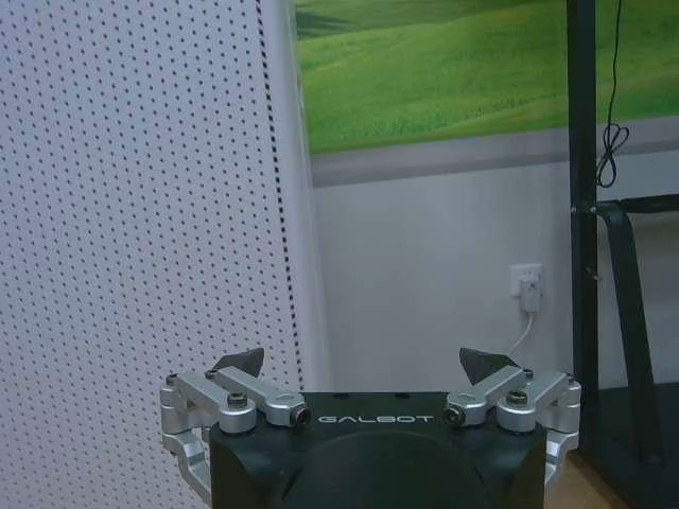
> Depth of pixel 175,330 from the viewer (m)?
0.477m
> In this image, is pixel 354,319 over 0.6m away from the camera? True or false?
true
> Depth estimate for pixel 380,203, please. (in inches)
34.0in
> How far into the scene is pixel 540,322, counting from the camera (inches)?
34.9in
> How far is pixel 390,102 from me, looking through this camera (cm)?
83.3cm
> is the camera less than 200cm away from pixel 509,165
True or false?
true
